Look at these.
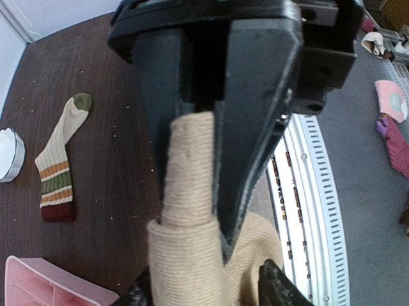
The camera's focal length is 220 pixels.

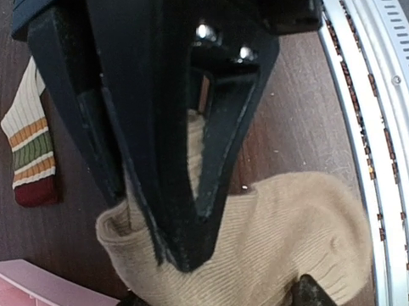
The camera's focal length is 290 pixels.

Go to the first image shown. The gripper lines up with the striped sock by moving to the left.
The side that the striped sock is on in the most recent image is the left.
